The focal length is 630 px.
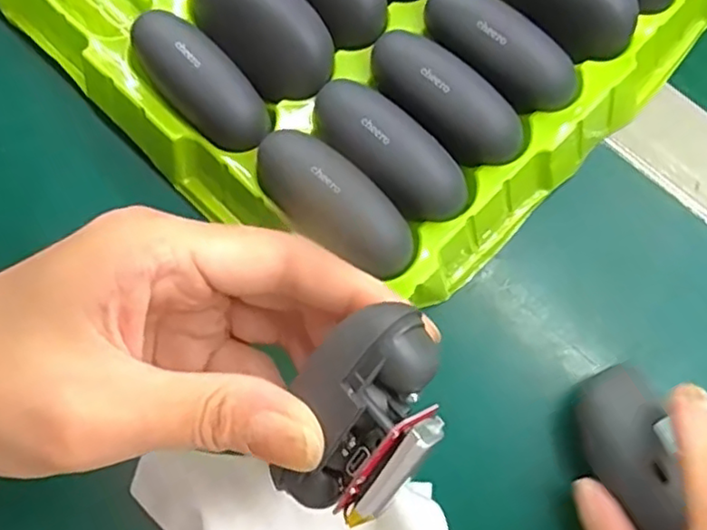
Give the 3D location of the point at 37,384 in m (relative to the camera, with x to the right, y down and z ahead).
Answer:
(-0.074, 0.028, 0.154)

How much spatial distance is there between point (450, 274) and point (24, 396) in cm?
14.7

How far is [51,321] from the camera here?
0.531 feet

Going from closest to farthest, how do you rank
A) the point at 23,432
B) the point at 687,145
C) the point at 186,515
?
the point at 23,432, the point at 186,515, the point at 687,145

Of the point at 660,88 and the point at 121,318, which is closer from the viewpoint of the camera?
the point at 121,318

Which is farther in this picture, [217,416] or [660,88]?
[660,88]

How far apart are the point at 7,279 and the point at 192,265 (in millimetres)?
49

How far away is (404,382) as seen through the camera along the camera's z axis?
156 mm

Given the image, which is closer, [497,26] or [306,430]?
[306,430]

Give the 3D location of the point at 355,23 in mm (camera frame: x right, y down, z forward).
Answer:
(1, -96, 250)

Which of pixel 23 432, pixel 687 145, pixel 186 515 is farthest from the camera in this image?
pixel 687 145

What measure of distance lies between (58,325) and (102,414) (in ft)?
0.084

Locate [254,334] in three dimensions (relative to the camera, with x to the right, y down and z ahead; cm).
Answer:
(-3.2, 2.3, 20.8)

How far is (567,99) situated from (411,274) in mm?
92

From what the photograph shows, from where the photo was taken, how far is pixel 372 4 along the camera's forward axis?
24.9cm

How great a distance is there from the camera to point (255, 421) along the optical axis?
0.526 feet

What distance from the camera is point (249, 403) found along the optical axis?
16.2 centimetres

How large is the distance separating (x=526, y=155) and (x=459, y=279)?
2.11 inches

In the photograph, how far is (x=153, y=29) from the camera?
0.798 feet

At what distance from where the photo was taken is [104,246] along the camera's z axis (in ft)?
0.550

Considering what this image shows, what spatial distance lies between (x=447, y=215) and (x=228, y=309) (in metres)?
0.084

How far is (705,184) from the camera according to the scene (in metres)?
0.252

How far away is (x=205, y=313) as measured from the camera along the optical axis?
0.196 metres
